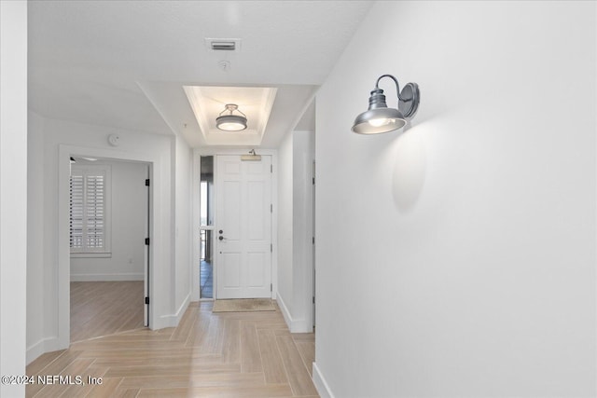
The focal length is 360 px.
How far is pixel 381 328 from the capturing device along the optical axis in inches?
63.1

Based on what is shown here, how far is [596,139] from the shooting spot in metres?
0.64

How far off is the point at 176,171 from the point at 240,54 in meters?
2.76

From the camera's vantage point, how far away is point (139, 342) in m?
3.92

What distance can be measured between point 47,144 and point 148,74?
1.92 metres

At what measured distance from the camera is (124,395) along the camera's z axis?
2.78 m

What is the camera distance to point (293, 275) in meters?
4.23

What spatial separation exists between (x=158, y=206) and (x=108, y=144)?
0.91 m

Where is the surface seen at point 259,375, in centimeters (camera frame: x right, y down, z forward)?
(-34, 155, 314)

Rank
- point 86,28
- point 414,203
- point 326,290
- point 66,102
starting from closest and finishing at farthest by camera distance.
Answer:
point 414,203 < point 86,28 < point 326,290 < point 66,102

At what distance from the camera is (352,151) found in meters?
2.05

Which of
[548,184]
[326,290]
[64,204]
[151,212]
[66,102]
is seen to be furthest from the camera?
[151,212]

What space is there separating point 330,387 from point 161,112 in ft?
9.62

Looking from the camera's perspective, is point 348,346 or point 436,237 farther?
point 348,346

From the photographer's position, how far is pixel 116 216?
7.27 m

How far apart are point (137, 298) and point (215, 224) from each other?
1828mm

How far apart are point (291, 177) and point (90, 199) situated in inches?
197

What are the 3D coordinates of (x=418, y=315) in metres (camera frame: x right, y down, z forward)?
(0.42, 0.41, 1.26)

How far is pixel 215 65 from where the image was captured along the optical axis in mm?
2361

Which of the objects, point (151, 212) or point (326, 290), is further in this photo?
point (151, 212)

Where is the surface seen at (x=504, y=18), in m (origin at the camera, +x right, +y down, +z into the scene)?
(0.49, -0.43, 0.85)

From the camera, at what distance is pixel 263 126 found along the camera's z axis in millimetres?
4680

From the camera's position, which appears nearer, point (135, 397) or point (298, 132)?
point (135, 397)
